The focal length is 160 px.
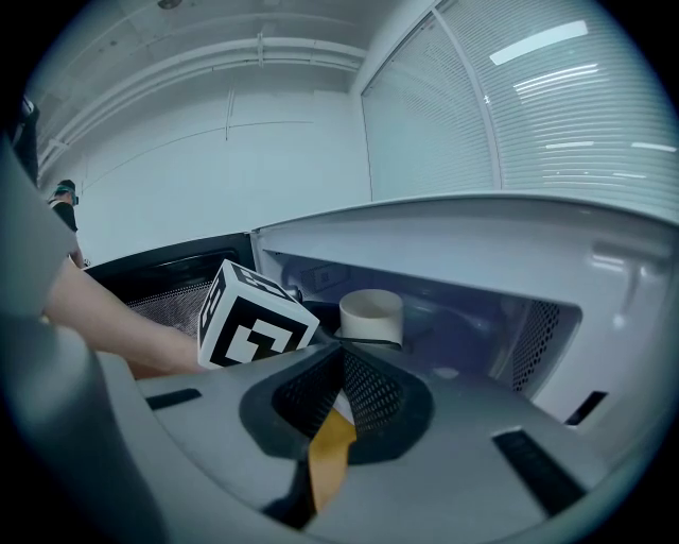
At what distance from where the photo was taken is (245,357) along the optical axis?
90mm

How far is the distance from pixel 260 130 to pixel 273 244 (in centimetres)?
193.3

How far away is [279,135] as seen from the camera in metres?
1.329

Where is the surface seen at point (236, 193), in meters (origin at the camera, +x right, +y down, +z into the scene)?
(-1.039, -0.736, 1.334)

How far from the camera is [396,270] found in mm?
73

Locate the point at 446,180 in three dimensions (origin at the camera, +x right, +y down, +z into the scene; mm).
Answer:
(580, -489, 728)

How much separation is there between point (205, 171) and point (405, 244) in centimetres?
202.8

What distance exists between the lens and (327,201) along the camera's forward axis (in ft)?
5.281

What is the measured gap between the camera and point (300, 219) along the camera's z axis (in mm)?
119

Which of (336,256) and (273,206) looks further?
(273,206)

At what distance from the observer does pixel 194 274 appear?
0.178m

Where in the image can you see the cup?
(371, 316)

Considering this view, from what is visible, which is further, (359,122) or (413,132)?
(359,122)

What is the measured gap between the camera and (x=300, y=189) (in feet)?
4.969

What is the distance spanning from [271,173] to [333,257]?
1747 millimetres

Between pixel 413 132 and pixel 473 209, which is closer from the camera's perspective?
pixel 473 209

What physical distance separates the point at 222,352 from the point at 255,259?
16.1cm

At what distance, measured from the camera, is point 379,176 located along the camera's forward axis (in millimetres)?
1316
